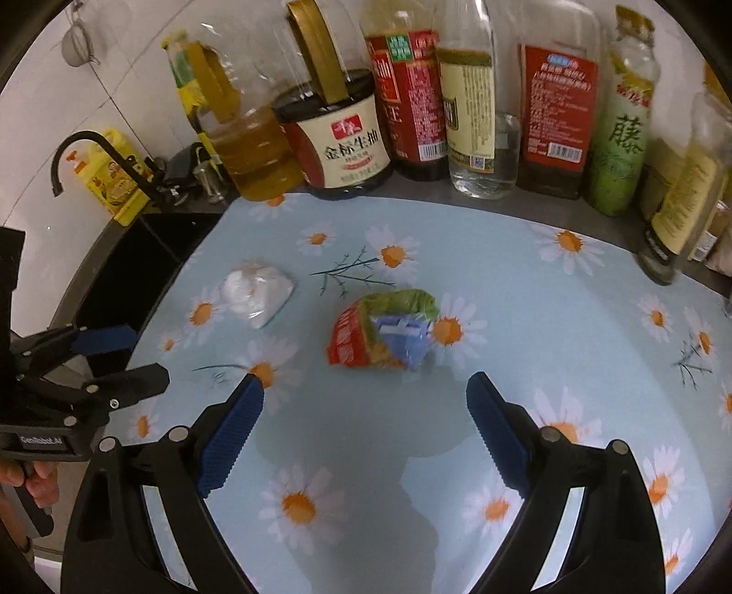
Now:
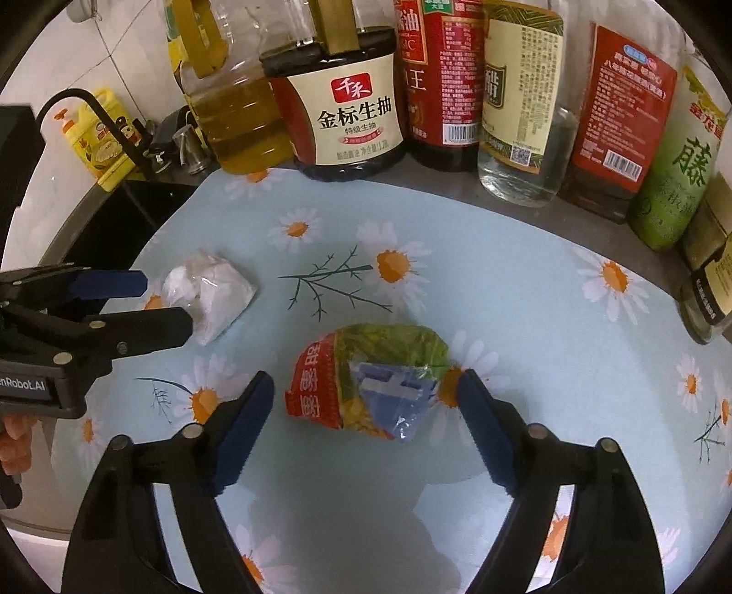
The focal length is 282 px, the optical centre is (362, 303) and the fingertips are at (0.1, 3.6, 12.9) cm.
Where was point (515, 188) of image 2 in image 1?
[482, 186]
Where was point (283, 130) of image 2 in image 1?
[293, 162]
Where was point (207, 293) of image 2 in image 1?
[261, 287]
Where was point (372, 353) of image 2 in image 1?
[385, 309]
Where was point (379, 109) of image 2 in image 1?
[369, 140]
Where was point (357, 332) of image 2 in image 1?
[372, 298]
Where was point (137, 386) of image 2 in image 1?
[195, 376]
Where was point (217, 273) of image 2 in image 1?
[266, 273]
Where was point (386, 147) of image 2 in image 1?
[378, 169]
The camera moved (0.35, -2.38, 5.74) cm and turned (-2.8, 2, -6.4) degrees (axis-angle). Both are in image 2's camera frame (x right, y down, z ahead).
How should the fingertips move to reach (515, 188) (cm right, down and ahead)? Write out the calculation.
Same point in image 1: (482, 186)
Lens distortion: too large to triangulate
Estimated depth ≈ 15.5 cm
Right of the camera ≈ 10.1 cm
Down from the camera ≈ -7.6 cm
From the fingertips = (right, down, depth) - fingertips = (10.1, -7.6, 15.5) - (0.1, 3.6, 12.9) = (10.0, -11.2, 2.6) cm
Is that point where the fingertips would close? no
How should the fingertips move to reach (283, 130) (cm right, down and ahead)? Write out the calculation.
Same point in image 1: (293, 162)
Lens distortion: too large to triangulate
Estimated depth ≈ 21.8 cm
Right of the camera ≈ -7.4 cm
Down from the camera ≈ -16.1 cm
From the fingertips = (right, down, depth) - fingertips = (-7.4, -16.1, 21.8) - (0.1, 3.6, 12.9) = (-7.5, -19.7, 8.9) cm
Is that point where the fingertips would close? no
